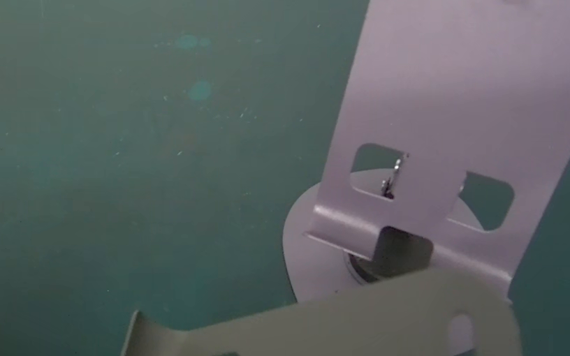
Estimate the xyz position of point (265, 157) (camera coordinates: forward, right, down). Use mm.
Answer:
(229, -11, -9)

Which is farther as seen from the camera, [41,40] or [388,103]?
[41,40]

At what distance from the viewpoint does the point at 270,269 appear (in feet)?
0.628

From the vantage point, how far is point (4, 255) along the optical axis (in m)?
0.188

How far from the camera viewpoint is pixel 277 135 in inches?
9.40

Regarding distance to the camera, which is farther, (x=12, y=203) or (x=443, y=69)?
(x=12, y=203)

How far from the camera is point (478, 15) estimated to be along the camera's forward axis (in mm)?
123

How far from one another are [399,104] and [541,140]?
0.035m

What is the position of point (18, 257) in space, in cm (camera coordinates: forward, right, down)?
(18.8, -11.5, 3.2)

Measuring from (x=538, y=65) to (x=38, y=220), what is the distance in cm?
19.3

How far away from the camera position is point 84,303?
0.177 meters

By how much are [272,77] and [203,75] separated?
39 mm

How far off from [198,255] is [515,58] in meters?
0.128

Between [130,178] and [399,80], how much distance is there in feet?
0.449

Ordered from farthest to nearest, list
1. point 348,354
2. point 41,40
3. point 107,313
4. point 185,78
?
point 41,40
point 185,78
point 107,313
point 348,354

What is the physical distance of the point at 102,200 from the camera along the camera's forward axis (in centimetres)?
20.9

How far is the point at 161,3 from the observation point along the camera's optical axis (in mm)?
312

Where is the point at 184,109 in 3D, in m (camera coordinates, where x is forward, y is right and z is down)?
(0.248, -0.054, -0.034)

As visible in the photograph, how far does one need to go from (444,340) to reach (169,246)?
0.144 metres

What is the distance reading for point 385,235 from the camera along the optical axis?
5.90 inches

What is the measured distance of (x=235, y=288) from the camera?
18.5cm

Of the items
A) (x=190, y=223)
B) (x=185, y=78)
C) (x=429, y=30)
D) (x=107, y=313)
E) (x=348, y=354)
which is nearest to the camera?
(x=348, y=354)
